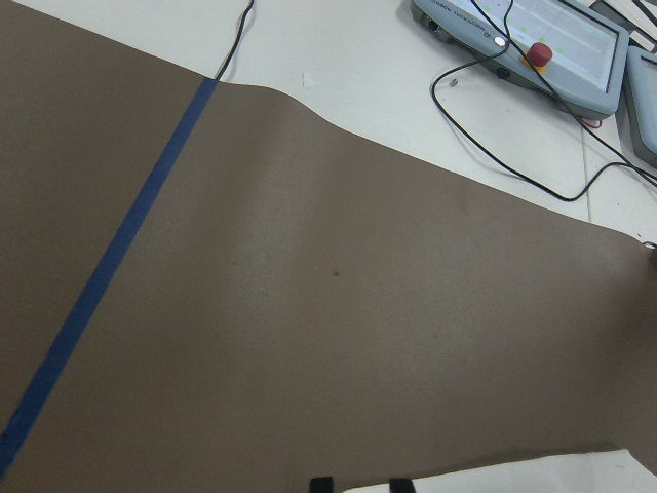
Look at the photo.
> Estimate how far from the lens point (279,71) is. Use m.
0.516
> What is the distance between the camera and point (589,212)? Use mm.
545
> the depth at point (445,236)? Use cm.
32.9
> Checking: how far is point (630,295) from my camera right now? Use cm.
35.3
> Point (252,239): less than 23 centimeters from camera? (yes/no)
no
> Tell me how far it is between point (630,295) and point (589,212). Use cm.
22.0
